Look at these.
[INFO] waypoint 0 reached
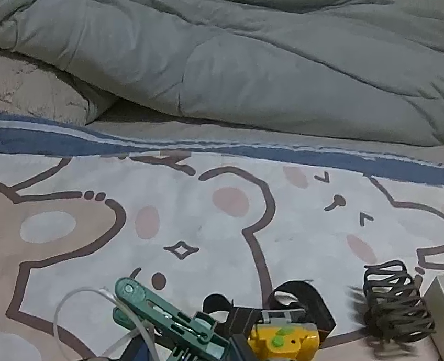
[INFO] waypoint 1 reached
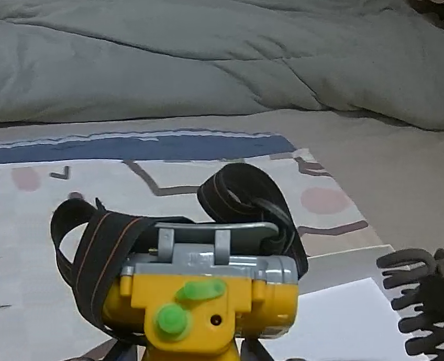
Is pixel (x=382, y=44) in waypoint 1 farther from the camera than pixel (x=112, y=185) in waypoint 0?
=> Yes
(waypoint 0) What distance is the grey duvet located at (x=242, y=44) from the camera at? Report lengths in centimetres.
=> 71.3 centimetres
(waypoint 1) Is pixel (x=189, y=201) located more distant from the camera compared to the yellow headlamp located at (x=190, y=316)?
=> Yes
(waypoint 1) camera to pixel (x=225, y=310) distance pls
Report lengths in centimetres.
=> 11.4 centimetres
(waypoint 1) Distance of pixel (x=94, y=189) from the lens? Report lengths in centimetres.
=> 43.0 centimetres
